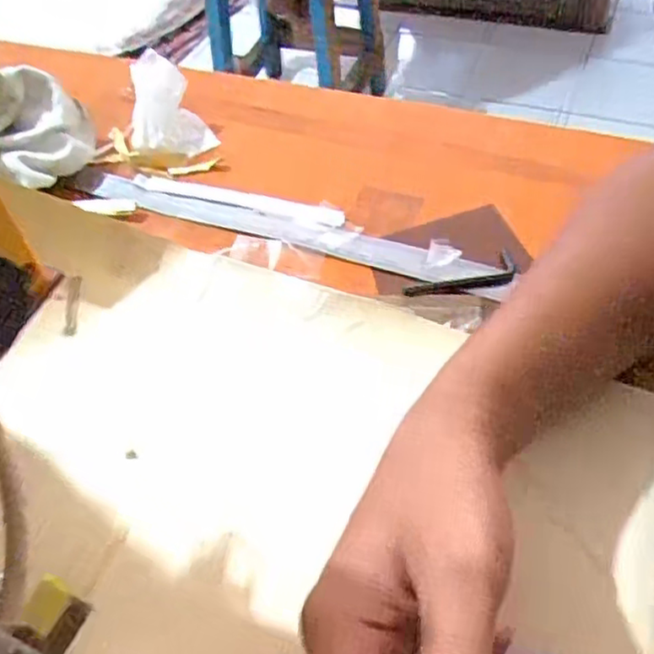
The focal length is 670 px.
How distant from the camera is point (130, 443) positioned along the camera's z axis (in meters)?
0.373

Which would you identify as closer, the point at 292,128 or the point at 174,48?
the point at 292,128

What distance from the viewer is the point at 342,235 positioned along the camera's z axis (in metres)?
0.459

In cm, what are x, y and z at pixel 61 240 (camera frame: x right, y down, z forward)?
(-16.6, -5.4, 41.0)

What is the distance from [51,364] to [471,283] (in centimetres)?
26.5

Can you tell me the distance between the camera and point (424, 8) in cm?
215.7

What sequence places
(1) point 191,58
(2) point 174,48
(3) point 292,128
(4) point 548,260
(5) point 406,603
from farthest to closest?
(2) point 174,48 → (1) point 191,58 → (3) point 292,128 → (4) point 548,260 → (5) point 406,603

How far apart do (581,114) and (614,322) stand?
183.3cm

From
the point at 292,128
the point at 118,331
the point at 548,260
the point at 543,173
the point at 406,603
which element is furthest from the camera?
the point at 292,128

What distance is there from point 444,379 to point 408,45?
2.332 meters

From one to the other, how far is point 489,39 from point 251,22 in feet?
2.770

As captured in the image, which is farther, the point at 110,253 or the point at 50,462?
the point at 110,253

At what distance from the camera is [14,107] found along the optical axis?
49.3 cm

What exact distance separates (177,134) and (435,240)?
232mm

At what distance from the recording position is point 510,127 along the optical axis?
512 millimetres

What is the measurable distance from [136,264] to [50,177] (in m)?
0.125

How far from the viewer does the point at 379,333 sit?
386 millimetres

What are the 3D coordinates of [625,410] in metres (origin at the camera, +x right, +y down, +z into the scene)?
(0.157, 0.044, 0.357)

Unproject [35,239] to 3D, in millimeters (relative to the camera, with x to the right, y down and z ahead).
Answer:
(-179, -54, 403)

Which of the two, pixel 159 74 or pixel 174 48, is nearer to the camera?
pixel 159 74

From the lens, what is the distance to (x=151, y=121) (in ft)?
1.708

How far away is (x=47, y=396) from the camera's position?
39.2 cm

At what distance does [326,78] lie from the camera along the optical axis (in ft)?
6.939
